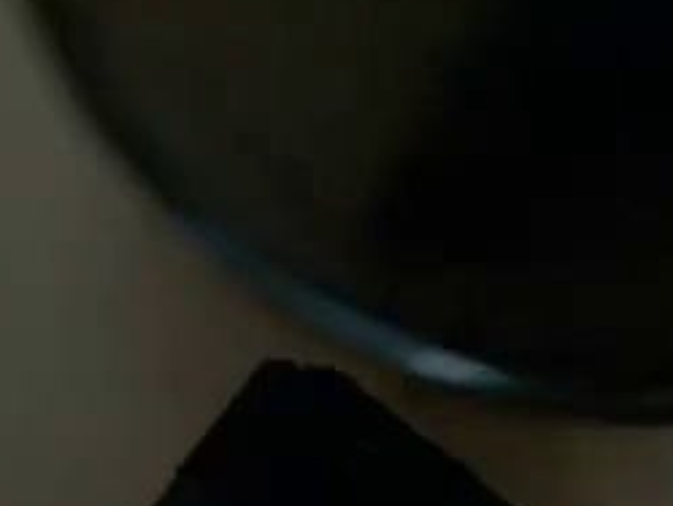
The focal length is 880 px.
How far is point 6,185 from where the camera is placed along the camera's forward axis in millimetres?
128

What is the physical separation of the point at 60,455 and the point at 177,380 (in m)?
0.018

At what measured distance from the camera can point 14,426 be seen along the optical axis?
0.109m

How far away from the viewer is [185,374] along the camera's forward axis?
11.4cm

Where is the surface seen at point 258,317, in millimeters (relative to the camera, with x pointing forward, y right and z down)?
(119, -11, 9)

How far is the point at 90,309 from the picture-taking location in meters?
0.118

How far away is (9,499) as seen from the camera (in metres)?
0.105

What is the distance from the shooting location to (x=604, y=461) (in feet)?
0.366

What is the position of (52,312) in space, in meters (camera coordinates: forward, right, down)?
(0.118, -0.039, 0.008)

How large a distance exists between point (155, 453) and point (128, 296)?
0.023 meters

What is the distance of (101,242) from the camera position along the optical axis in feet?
0.405

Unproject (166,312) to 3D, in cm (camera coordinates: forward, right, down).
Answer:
(11.9, -2.4, 0.8)

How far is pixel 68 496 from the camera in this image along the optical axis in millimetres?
105

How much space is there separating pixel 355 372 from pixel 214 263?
2.5 centimetres

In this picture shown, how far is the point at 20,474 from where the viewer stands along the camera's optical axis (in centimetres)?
10.6
